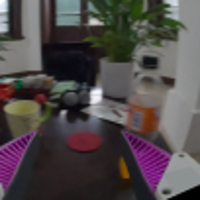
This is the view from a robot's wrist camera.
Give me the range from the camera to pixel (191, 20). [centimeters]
107 cm.
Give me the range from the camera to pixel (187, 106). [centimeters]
125 cm.
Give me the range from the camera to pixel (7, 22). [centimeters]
281 cm.
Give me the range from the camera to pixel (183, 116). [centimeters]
131 cm.
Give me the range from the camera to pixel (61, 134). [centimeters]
49 cm.
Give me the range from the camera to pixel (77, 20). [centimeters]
334 cm.
